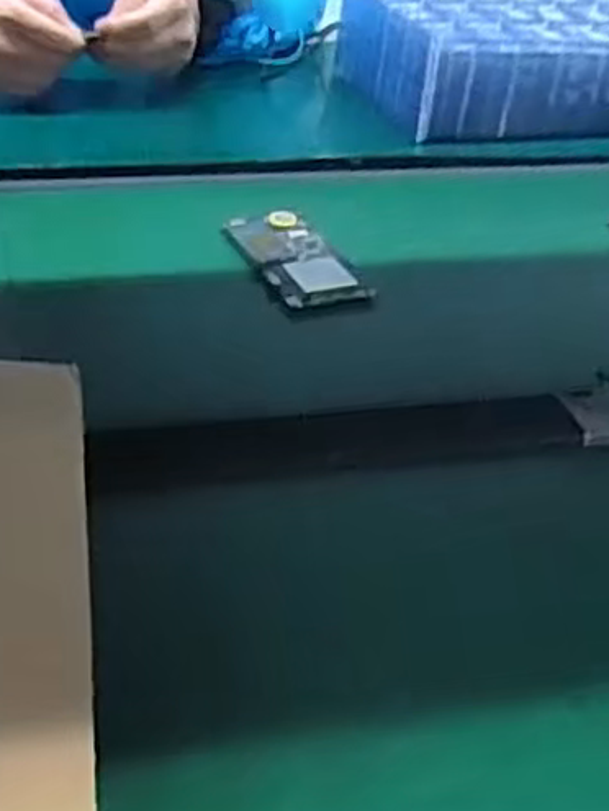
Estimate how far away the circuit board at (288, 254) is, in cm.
74.8
